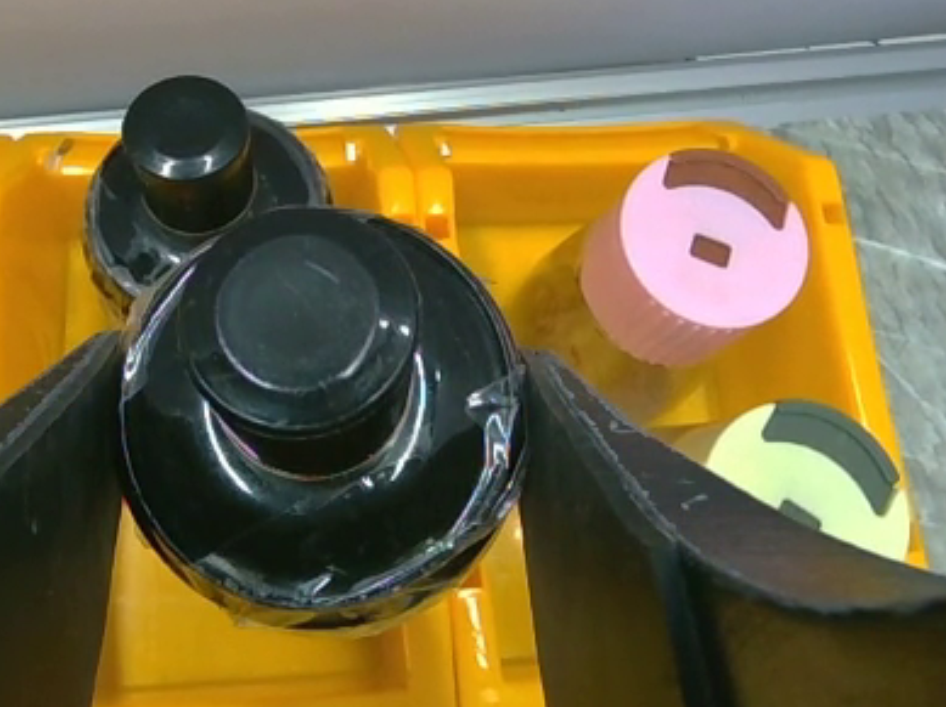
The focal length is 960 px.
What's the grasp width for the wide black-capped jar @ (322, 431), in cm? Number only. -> 5.4
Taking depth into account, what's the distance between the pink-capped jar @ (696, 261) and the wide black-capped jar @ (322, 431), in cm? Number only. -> 14.0
